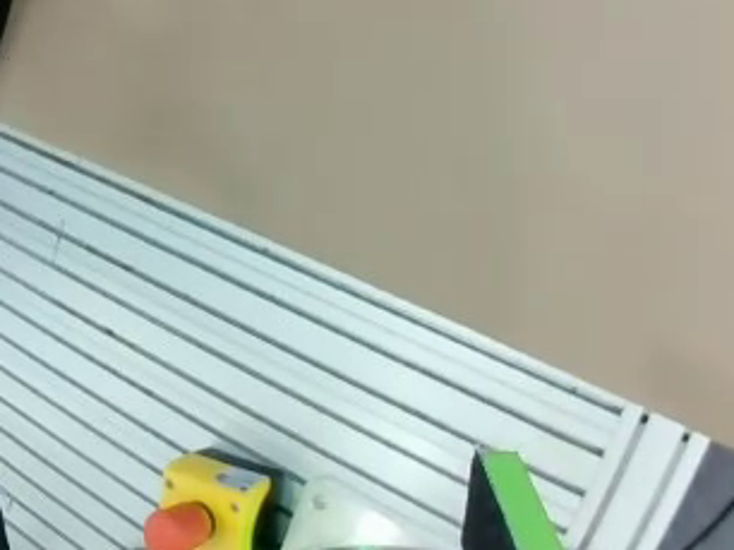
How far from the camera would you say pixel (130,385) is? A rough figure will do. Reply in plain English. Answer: Maybe 71cm.
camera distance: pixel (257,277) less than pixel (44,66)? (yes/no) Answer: No.
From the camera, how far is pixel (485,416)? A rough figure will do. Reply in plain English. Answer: Close to 58cm.
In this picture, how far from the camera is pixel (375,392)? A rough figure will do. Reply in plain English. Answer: Maybe 61cm.
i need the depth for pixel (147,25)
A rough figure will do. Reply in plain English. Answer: Somewhere near 49cm.
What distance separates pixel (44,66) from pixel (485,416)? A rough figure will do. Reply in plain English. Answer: I get 37cm.
